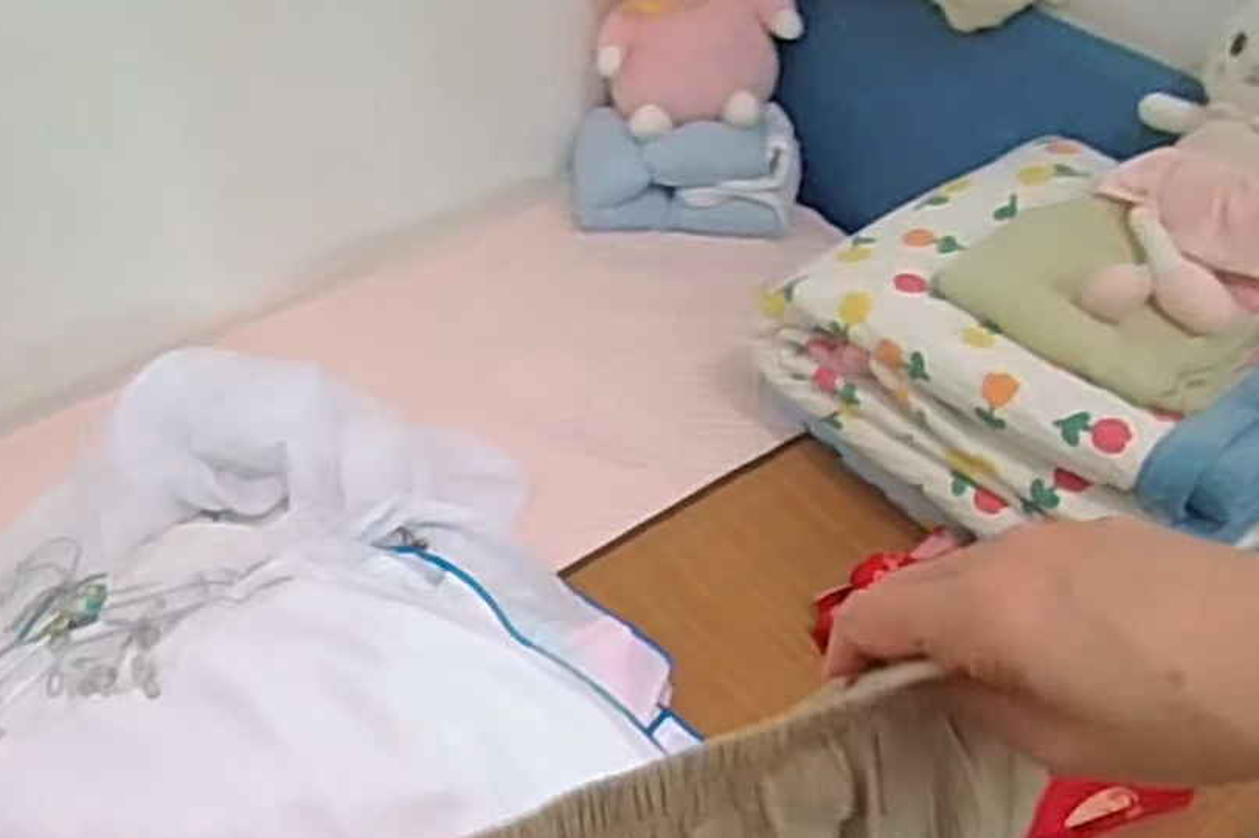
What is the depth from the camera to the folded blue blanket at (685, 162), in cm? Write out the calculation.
Opposite edges: (569, 172), (801, 172)
Actual size parallel to the image plane ≈ 29.2 cm
Size in pixels = 801 − 569 = 232 px
Focal length ≈ 1180 px
Depth = focal length × actual size ÷ size in pixels = 1180 × 29.2 ÷ 232 = 148.5 cm
